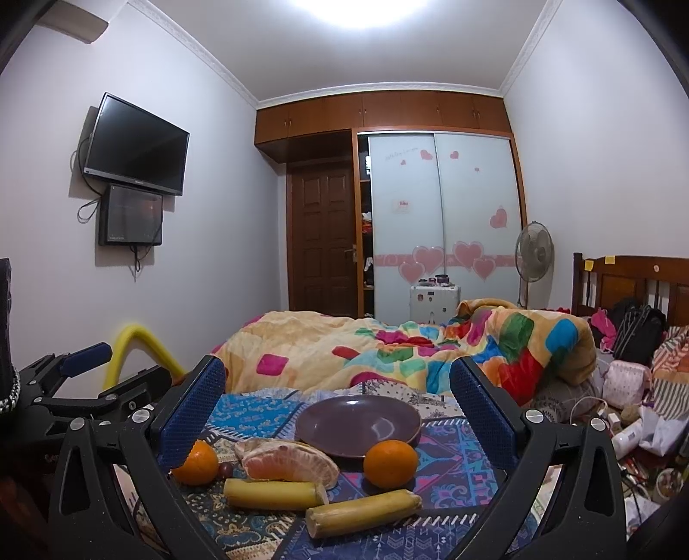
What is the distance between the camera and pixel (534,354) (centimeters)? Round it.
Answer: 54
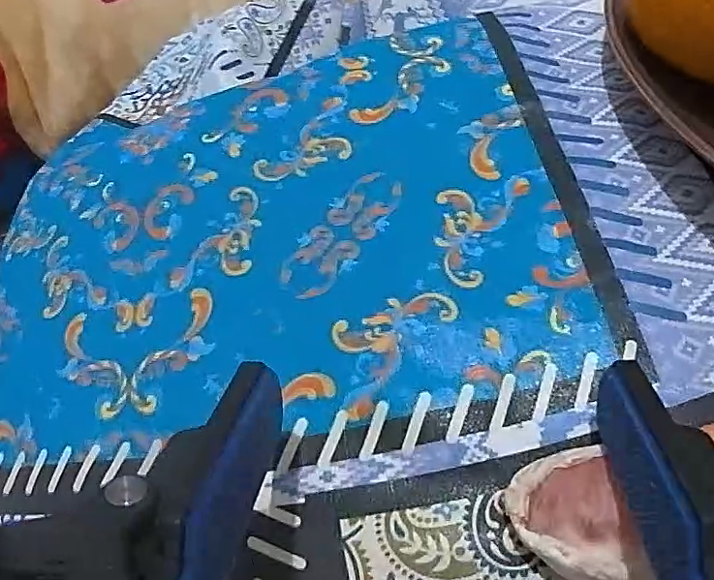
What is the distance between the camera and pixel (702,86) (centimeters)? Round it.
Answer: 15
